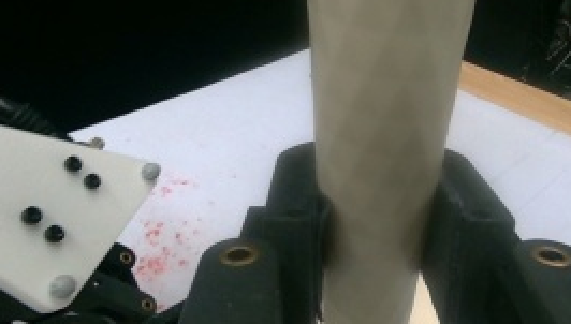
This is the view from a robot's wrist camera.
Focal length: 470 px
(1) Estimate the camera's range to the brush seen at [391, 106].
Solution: Roughly 6.9cm.
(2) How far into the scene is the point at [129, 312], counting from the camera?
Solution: About 19.6cm.
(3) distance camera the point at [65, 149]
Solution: The camera is 13.5cm from the point at [65, 149].
